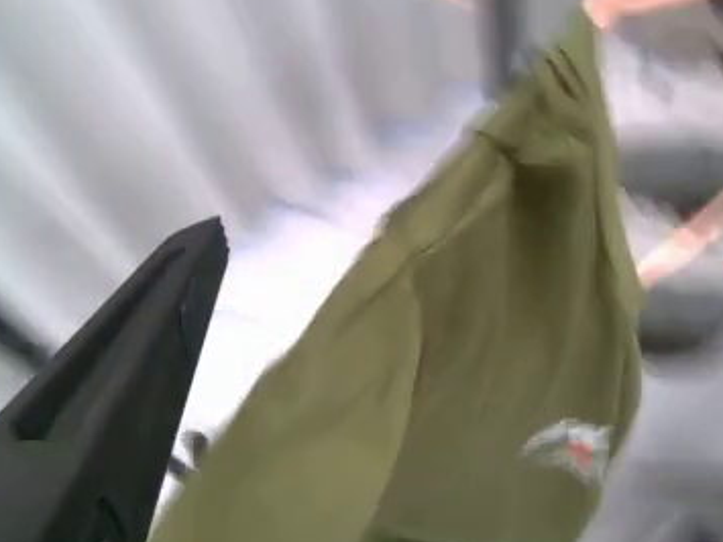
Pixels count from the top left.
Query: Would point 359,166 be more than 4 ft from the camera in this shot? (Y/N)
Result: Y
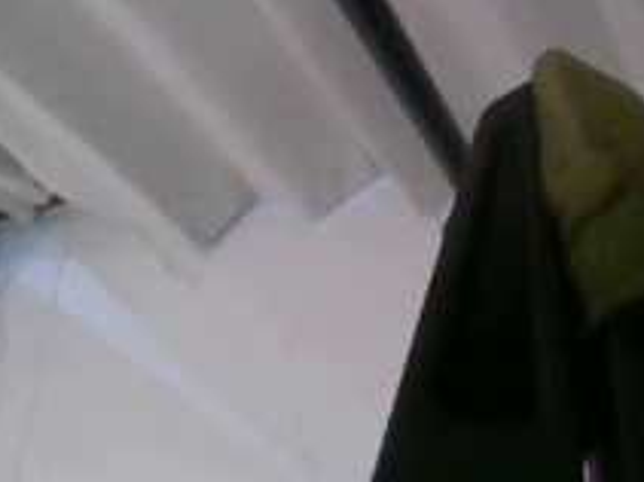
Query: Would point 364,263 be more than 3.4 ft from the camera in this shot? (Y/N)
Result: Y
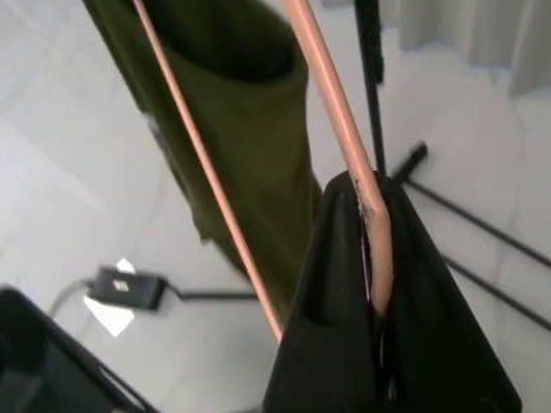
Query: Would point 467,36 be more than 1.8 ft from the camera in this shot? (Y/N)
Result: Y
